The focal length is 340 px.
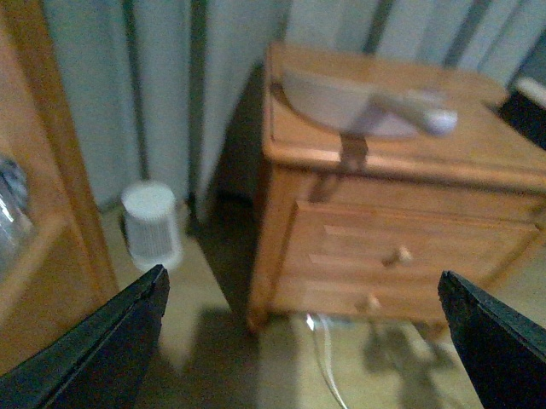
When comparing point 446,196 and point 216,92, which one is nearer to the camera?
point 446,196

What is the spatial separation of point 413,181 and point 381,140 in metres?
0.07

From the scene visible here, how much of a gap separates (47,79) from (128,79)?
0.44m

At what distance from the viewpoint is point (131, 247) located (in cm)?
81.2

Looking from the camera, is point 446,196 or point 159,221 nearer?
point 446,196

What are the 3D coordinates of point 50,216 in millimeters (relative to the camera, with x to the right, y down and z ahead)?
(-276, 9, 420)

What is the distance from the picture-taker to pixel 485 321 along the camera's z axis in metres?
0.08

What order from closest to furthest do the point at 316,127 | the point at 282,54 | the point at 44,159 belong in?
the point at 44,159 < the point at 316,127 < the point at 282,54

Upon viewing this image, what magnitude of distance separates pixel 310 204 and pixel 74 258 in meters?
0.33

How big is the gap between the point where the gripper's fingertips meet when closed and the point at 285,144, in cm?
32.3

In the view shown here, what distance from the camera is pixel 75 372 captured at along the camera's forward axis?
2.49 inches

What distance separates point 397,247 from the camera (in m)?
0.53

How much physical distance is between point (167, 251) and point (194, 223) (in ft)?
0.60

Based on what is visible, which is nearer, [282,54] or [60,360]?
[60,360]

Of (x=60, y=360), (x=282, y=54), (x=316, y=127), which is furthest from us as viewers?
(x=282, y=54)

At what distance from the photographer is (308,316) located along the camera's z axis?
804 mm

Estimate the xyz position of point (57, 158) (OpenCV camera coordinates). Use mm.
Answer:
(-237, -56, 371)

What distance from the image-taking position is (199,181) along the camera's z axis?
896 millimetres

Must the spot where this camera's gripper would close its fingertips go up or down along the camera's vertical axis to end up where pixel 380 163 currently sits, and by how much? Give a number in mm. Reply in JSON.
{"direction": "up", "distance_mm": 77}

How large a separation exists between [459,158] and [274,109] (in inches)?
9.89

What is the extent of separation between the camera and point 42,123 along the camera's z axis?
33.7cm

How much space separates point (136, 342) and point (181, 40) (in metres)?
0.73

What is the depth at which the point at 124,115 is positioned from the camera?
0.79m

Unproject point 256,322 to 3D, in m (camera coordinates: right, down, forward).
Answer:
(-0.034, 0.236, 0.704)

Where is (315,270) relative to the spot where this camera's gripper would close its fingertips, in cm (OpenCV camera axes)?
(6.2, 8.2, 46.9)

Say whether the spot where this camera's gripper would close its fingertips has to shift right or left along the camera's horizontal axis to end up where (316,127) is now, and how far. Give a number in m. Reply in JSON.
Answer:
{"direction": "right", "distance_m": 0.048}

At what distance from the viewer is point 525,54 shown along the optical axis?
0.73 m
